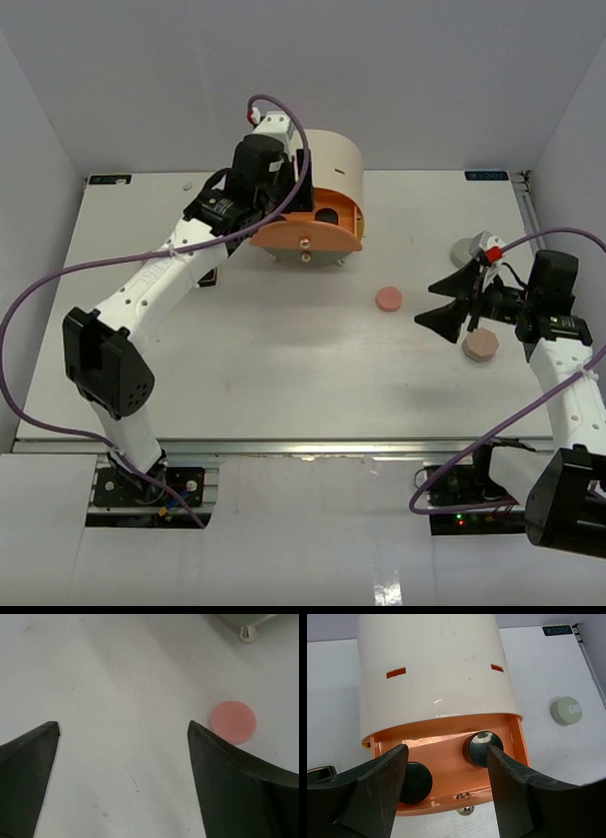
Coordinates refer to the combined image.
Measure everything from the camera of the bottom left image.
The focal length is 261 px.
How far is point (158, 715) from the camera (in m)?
0.361
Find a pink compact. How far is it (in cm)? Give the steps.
Position in the image: (233, 721)
Opposite edges: (214, 708), (253, 733)
Size in the image = sqrt((253 - 214)**2 + (733 - 708)**2) = 46 px
Actual size ~ 5.5 cm
Depth = focal length * actual size / size in the image = 261 * 5.5 / 46 = 31.2 cm
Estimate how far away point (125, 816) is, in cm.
31.0
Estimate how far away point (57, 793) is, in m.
0.335
